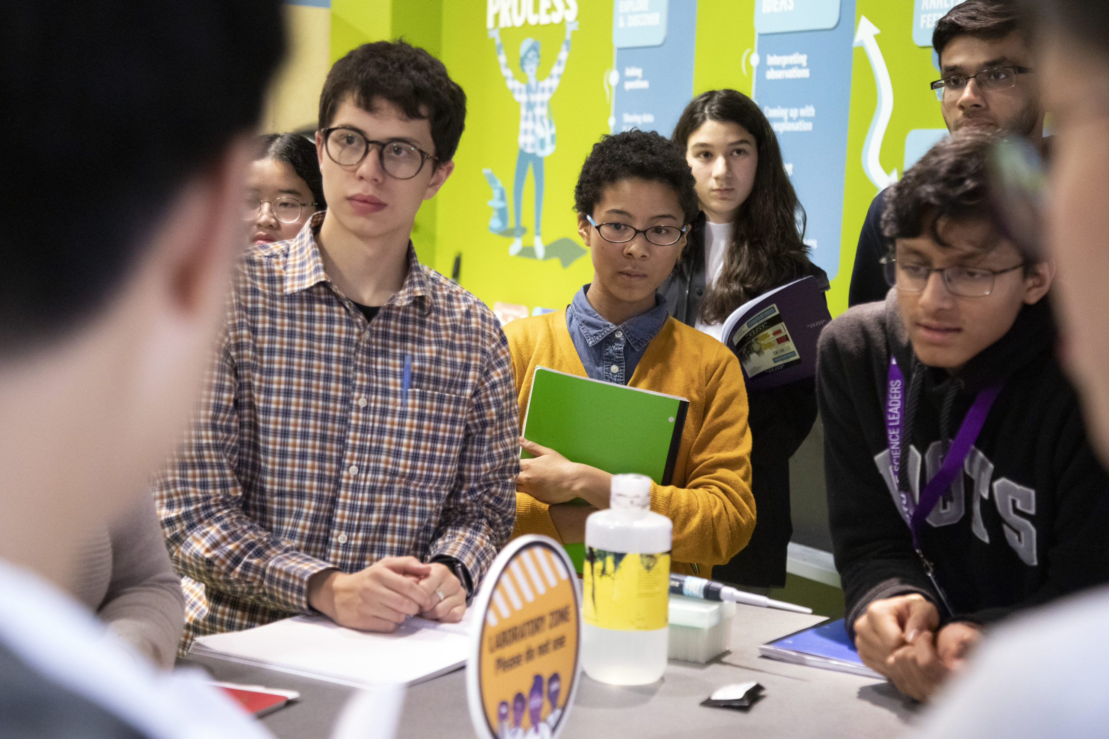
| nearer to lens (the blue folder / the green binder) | The blue folder |
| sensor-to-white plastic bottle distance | 1.5 meters |
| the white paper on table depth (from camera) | 1.5 meters |
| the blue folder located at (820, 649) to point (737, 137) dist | 1.3 meters |
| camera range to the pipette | 1.6 meters |
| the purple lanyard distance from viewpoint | 1.7 meters |
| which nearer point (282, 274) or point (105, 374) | Point (105, 374) |
